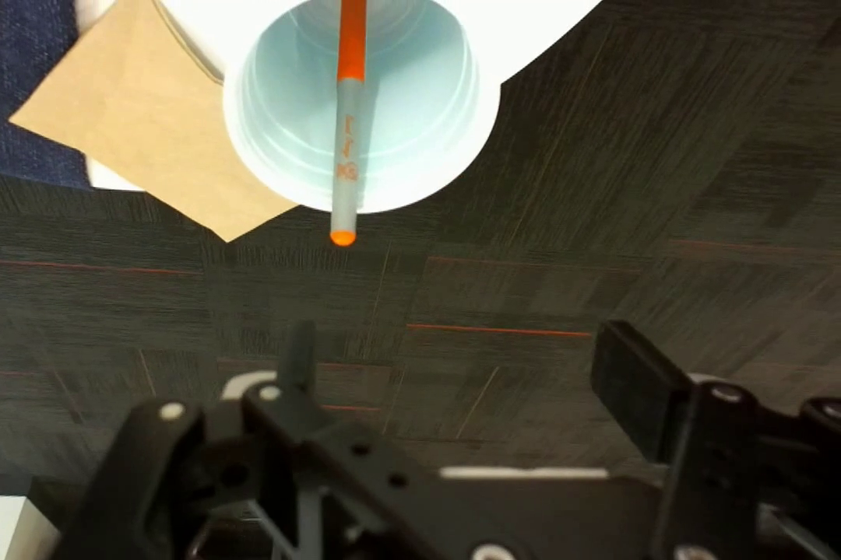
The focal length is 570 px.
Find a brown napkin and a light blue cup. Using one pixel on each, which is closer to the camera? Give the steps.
Brown napkin: pixel (126, 102), depth ≈ 32.1 cm
Light blue cup: pixel (431, 92), depth ≈ 23.9 cm
Depths: 23.9 < 32.1
Answer: light blue cup
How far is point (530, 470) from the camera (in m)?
2.722
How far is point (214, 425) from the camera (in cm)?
11.6
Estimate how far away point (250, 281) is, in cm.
162.4
